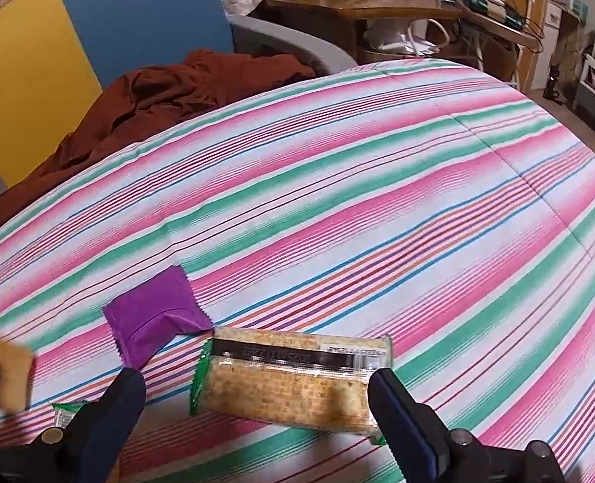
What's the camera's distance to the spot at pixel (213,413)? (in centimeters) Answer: 15.5 centimeters
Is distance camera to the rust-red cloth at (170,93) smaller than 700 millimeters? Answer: yes
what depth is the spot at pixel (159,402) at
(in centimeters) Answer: 15.8 centimeters
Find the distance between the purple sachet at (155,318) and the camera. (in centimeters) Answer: 16.5 centimeters
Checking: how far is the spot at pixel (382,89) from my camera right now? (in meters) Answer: 0.362 meters
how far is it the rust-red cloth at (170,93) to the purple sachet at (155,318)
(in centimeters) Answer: 44.6 centimeters
